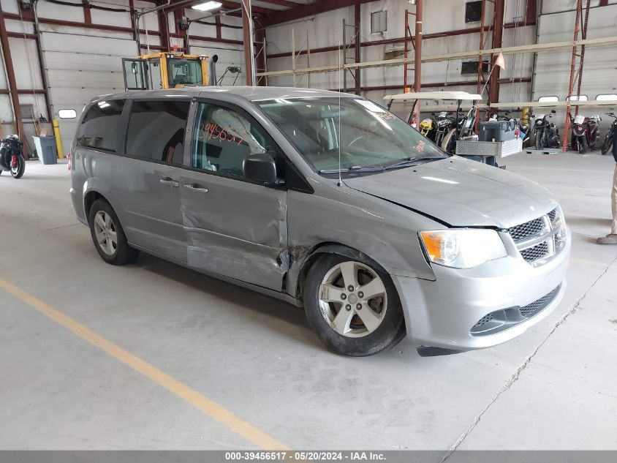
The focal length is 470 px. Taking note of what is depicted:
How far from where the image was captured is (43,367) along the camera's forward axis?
9.68ft

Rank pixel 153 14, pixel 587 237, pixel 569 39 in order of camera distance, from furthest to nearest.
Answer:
pixel 153 14 → pixel 569 39 → pixel 587 237

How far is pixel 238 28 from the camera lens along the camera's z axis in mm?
23753

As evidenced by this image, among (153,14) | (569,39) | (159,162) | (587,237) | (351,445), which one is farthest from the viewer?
(153,14)

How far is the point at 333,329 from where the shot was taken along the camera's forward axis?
2.96 m

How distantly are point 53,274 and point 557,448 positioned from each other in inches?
175

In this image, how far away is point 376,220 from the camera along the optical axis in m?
2.60

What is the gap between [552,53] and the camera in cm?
1563

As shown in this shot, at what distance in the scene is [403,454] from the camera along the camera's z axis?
2.16m

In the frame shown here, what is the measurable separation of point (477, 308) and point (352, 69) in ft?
66.4

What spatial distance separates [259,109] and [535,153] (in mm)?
13422

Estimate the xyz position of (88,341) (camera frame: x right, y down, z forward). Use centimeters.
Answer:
(-153, 76, 327)

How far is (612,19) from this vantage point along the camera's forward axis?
14515mm

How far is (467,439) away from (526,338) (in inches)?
46.8

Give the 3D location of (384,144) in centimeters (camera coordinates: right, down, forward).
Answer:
(58, -66, 356)

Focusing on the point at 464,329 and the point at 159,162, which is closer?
the point at 464,329

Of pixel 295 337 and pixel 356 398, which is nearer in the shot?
pixel 356 398

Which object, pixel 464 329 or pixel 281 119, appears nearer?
pixel 464 329

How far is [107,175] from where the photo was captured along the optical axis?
4.41 meters

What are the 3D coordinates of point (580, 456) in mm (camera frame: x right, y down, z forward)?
(1225, 1009, 2114)

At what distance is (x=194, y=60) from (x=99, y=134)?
12.9m

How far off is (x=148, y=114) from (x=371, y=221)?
244cm

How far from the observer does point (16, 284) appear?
174 inches
